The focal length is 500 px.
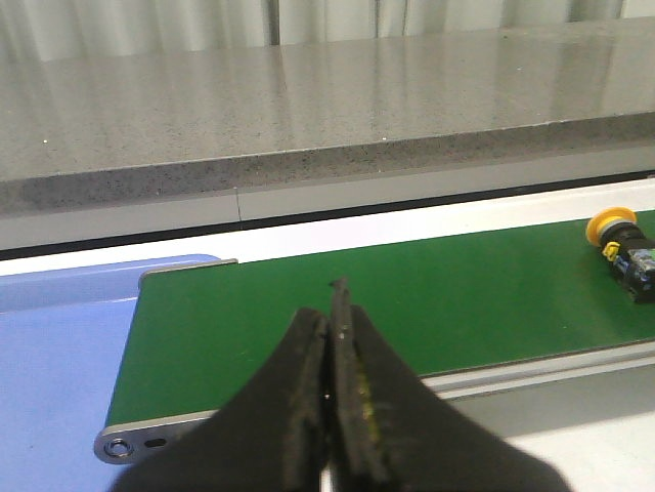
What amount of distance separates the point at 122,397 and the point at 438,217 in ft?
1.324

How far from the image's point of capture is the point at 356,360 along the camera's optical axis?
0.087m

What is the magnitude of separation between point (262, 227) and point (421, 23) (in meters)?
0.706

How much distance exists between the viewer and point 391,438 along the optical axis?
6.4 centimetres

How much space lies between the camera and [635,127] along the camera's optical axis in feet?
2.009

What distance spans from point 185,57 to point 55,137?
46.3 cm

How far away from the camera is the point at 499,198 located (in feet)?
2.080

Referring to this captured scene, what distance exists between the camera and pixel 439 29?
111.2 cm

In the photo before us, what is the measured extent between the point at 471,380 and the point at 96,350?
0.309 meters

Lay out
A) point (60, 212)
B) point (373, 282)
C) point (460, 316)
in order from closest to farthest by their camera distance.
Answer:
point (460, 316), point (373, 282), point (60, 212)

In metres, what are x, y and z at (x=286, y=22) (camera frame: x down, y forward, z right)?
(-0.412, 1.035, -0.087)

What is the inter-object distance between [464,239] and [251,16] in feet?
2.551

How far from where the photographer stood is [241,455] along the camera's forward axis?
61 millimetres

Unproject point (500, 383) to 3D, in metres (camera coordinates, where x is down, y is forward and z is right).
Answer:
(0.101, 0.318, 0.109)

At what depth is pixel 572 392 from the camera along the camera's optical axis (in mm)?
371

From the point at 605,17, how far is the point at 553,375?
3.662 ft

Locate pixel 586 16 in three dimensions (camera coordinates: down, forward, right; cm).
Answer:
(-46.8, 114.9, 58.7)

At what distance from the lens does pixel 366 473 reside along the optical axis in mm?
62

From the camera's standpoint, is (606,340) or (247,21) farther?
(247,21)

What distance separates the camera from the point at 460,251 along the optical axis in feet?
1.367

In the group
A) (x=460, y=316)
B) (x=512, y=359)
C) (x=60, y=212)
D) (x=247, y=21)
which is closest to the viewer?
(x=512, y=359)

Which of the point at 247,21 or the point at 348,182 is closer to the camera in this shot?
the point at 348,182

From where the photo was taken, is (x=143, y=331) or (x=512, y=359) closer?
(x=512, y=359)
